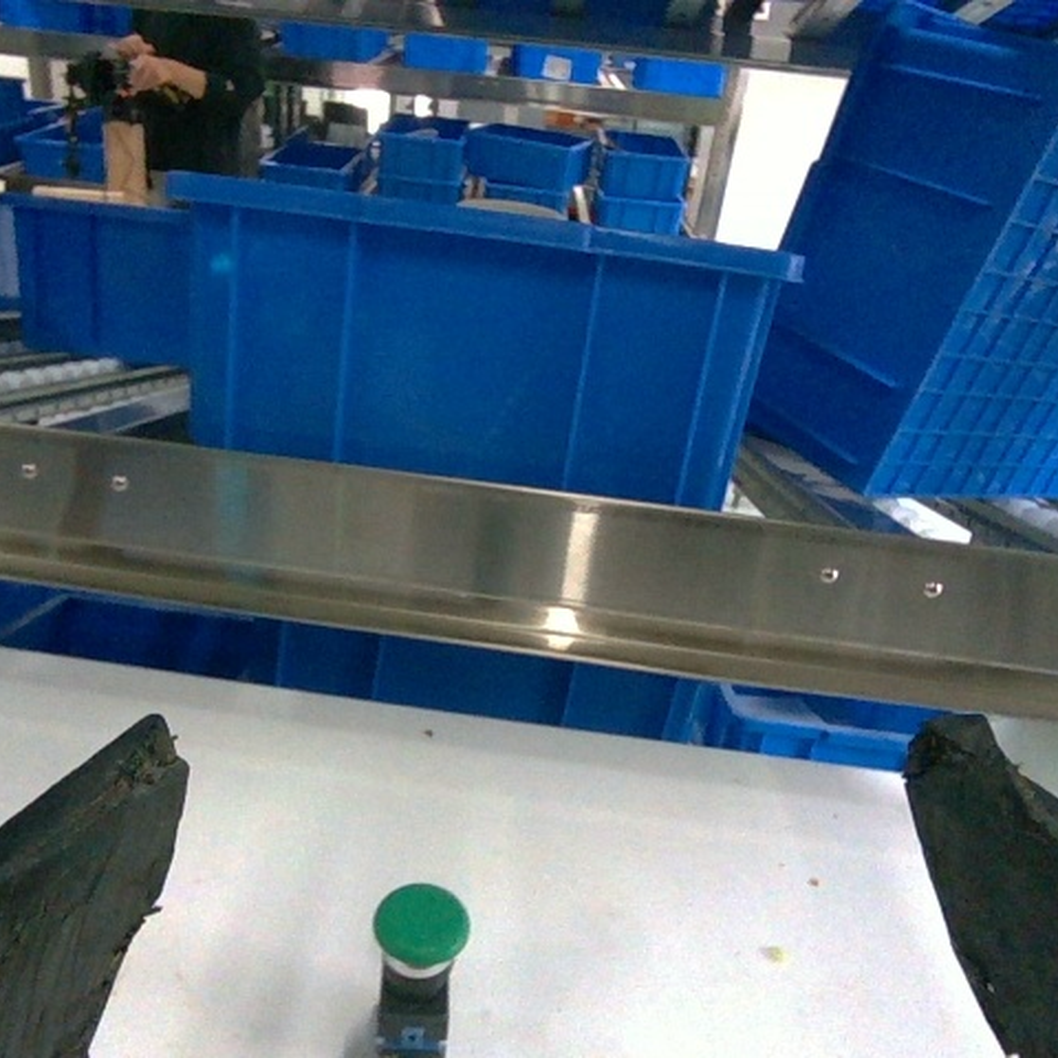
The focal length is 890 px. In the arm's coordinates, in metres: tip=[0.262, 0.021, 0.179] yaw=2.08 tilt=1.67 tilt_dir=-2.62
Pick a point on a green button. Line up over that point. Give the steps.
Green button: pixel (422, 948)
Going straight down, the gripper lands: below the picture
Gap right in the picture ≈ -0.011 m
Gap up in the picture ≈ 0.161 m
Picture right, in the arm's axes = (cos(yaw), sin(yaw)) = (cos(2.08), sin(2.08)) = (-0.487, 0.873)
Picture up, in the arm's axes = (-sin(yaw), cos(yaw)) = (-0.873, -0.487)
Move = gap right * picture right + gap up * picture up = -0.011 * (-0.487, 0.873) + 0.161 * (-0.873, -0.487) = (-0.135, -0.088) m
Target = tip + move = (0.262, 0.021) + (-0.135, -0.088) = (0.127, -0.067) m
Length of the move = sqrt((-0.135)^2 + (-0.088)^2) = 0.161 m
Lined up before moving (within 0.02 m)? 0.161 >= 0.02, so no
